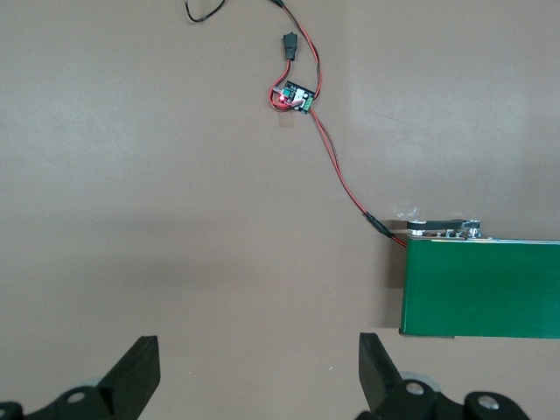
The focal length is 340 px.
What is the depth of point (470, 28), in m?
0.52
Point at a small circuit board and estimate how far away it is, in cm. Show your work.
Position in the image: (292, 92)
Opposite edges: (282, 90), (310, 103)
Apparent size = sqrt((310 - 282)^2 + (103 - 90)^2) = 31 px
Actual size ≈ 4.9 cm
Depth = focal length * actual size / apparent size = 340 * 4.9 / 31 = 53.7 cm
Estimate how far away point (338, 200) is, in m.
0.56
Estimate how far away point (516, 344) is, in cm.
59.2
